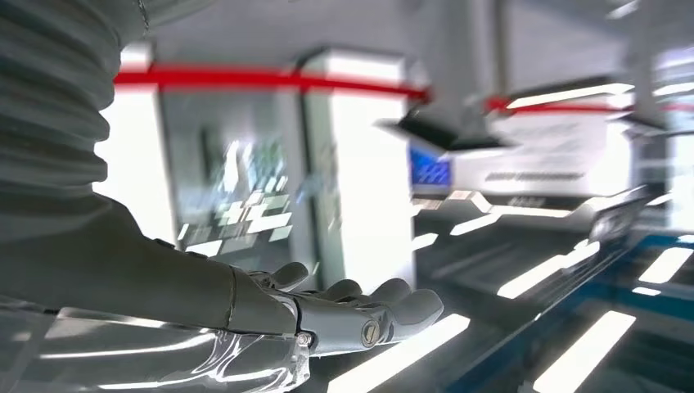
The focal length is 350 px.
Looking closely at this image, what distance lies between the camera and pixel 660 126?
94.26 inches
